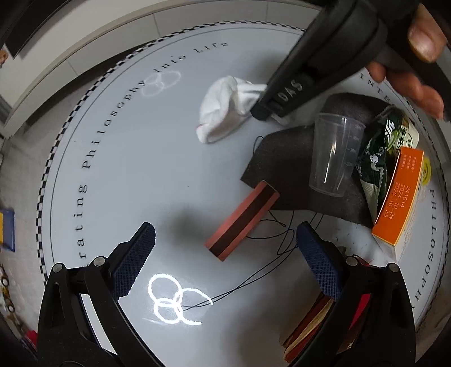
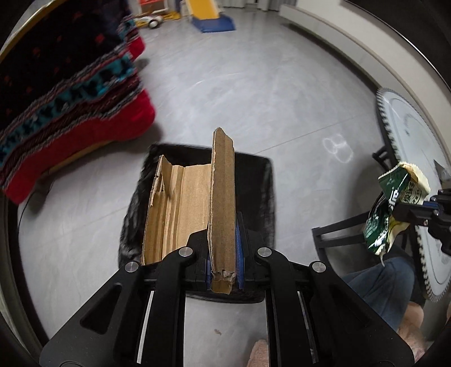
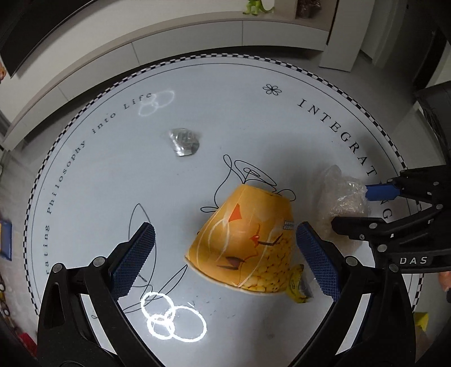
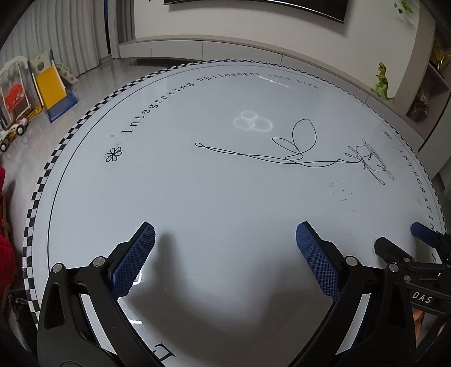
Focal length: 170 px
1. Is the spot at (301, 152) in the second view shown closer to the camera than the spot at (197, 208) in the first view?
No
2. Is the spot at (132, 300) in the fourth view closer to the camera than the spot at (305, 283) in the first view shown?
Yes
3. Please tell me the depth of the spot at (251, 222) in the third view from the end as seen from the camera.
17 inches
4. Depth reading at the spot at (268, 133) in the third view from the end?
28 inches
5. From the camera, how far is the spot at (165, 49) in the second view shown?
40 inches
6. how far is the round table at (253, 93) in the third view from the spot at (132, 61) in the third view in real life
38 inches
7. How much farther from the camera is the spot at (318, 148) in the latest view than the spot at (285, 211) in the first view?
2 inches
